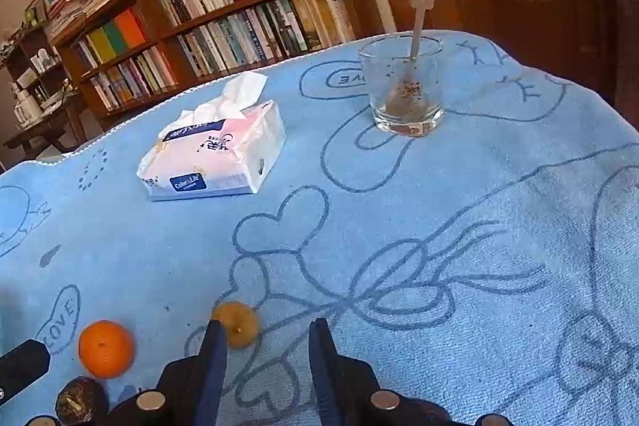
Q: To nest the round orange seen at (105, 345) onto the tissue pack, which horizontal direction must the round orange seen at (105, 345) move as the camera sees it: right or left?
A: right
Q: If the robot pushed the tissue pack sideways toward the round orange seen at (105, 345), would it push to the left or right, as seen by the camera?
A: left
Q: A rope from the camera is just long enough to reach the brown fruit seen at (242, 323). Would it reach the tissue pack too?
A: no
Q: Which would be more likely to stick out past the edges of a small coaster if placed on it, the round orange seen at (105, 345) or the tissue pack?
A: the tissue pack
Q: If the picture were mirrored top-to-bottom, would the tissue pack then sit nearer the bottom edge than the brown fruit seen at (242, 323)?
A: yes
